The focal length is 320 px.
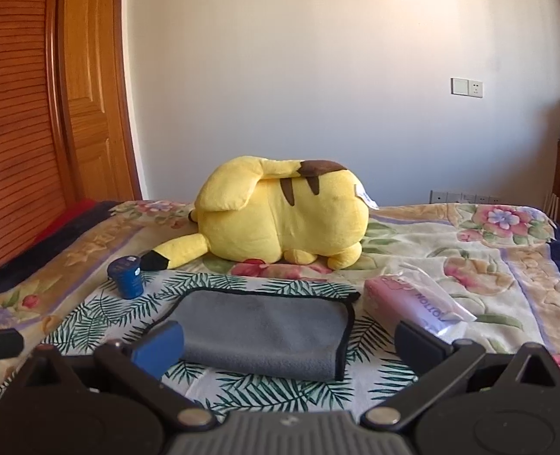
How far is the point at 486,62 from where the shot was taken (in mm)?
1165

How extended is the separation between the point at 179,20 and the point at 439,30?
136.3cm

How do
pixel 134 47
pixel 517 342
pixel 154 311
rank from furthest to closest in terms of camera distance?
pixel 134 47
pixel 154 311
pixel 517 342

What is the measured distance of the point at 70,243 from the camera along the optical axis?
2.431 feet

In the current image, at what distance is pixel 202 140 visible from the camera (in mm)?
1726

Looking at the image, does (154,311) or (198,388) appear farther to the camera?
(154,311)

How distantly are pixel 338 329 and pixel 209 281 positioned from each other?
271mm

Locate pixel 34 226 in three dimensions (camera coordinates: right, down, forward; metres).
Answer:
(-0.717, -0.016, 0.733)

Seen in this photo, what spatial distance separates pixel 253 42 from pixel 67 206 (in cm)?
117.3

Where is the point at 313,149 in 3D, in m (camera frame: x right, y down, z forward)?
(0.166, -0.400, 1.595)

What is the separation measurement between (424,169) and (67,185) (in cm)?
153.2

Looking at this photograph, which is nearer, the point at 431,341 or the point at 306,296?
the point at 431,341

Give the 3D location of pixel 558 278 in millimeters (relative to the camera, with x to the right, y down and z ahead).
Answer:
(624, 102, 511)

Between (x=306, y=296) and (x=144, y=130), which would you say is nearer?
(x=306, y=296)

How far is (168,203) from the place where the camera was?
41.59 inches

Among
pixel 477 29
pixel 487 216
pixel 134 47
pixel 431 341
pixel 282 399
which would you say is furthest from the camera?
pixel 134 47

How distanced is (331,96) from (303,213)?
3.421 feet

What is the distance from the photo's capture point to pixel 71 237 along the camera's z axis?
2.503ft

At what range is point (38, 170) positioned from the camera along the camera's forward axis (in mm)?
740

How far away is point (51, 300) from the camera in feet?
1.780

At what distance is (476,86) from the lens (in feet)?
4.035

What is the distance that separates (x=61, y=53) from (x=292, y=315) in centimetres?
100.4

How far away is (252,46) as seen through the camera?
1.452 metres
